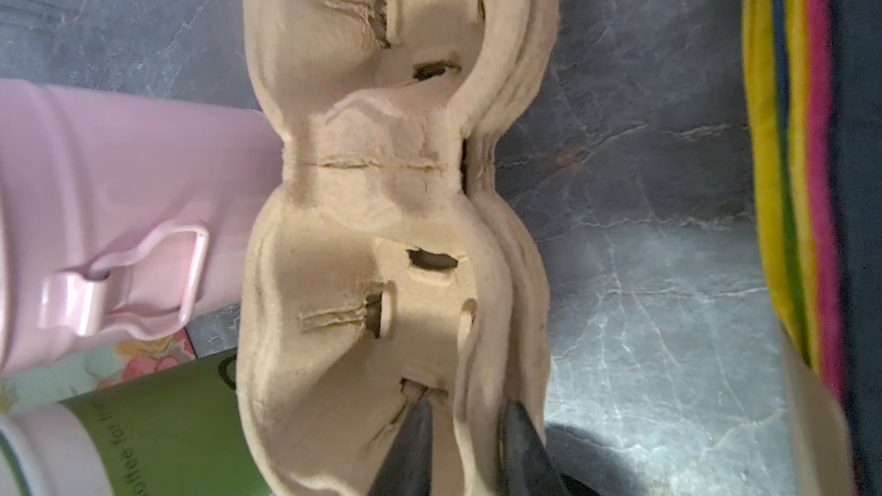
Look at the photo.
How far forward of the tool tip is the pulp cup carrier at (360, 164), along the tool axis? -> 44 mm
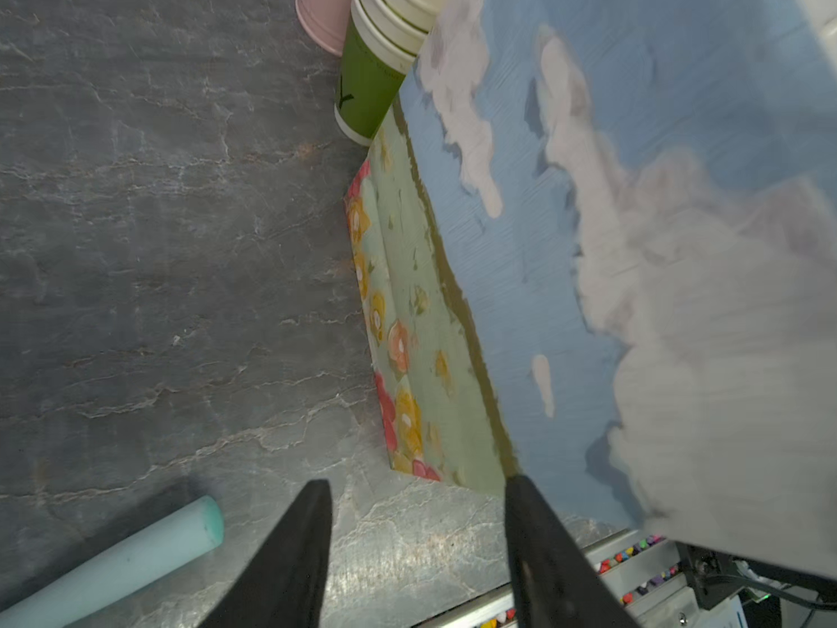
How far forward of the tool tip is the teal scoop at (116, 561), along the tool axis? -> 52 mm
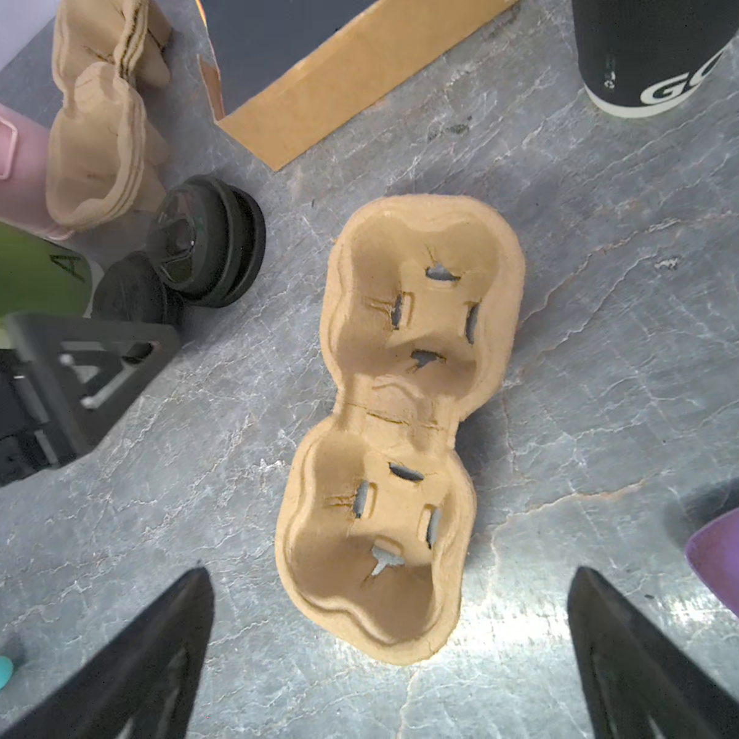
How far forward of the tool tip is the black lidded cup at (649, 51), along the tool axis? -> 143 mm
